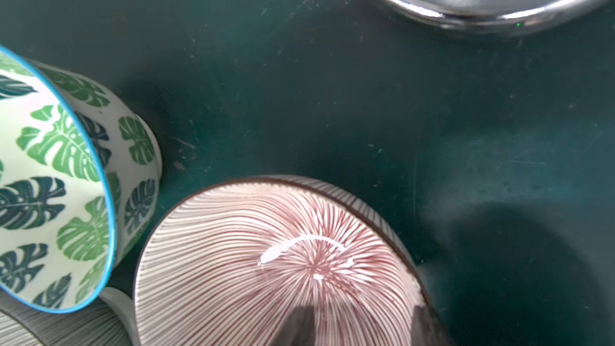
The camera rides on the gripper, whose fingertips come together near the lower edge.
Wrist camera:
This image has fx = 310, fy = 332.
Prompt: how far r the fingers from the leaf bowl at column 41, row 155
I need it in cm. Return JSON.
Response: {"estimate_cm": 21.2}

